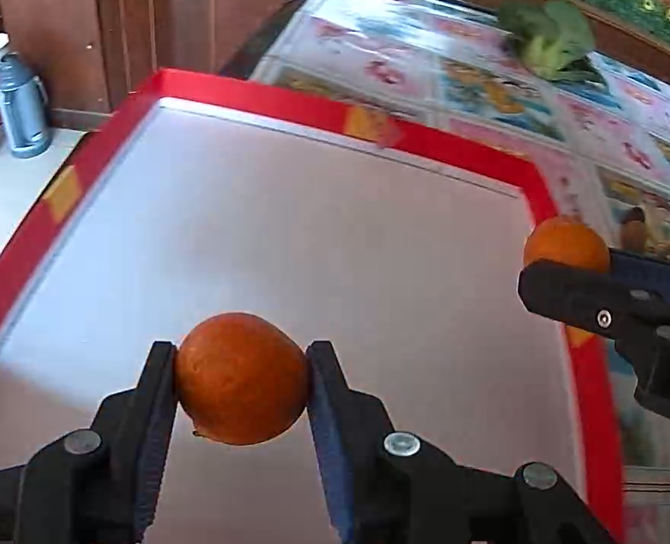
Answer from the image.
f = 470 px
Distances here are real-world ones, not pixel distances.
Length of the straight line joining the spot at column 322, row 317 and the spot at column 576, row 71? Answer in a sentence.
That's roughly 19.1 inches.
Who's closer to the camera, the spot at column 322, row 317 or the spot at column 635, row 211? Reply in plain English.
The spot at column 322, row 317, by the look of it.
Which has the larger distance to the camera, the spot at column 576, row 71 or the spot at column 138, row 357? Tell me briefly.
the spot at column 576, row 71
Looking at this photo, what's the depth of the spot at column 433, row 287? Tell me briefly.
8.8 inches, roughly.
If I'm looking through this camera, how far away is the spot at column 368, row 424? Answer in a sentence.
The spot at column 368, row 424 sits about 3.5 inches away.
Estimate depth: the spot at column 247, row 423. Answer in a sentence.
I'd estimate 3.9 inches.
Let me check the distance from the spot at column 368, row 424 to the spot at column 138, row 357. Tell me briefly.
Just about 4.3 inches.
